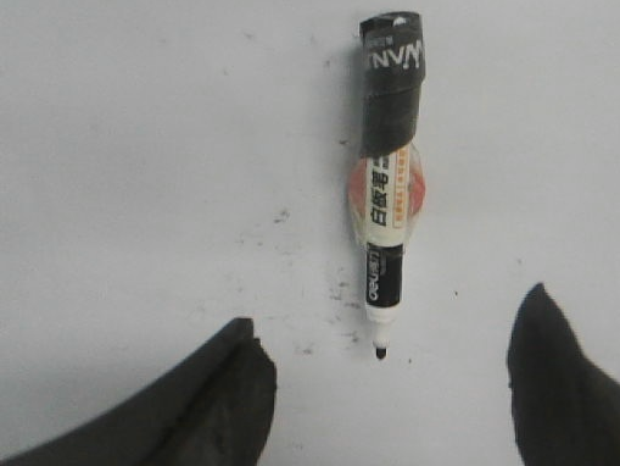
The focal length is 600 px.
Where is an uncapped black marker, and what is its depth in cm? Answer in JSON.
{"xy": [386, 190], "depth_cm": 21.2}
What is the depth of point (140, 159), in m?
0.23
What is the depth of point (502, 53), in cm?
21.7
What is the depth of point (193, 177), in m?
0.24
